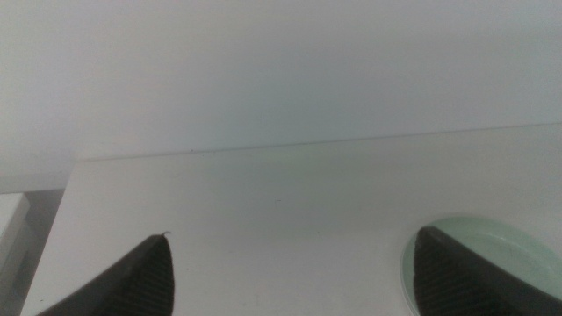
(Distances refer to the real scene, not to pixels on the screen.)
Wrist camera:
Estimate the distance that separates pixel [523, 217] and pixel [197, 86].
Around 46.9 centimetres.
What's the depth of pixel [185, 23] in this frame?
Around 49.4 centimetres.
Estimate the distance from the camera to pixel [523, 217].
Around 52.2 centimetres.
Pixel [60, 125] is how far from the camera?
Around 56.1 centimetres.
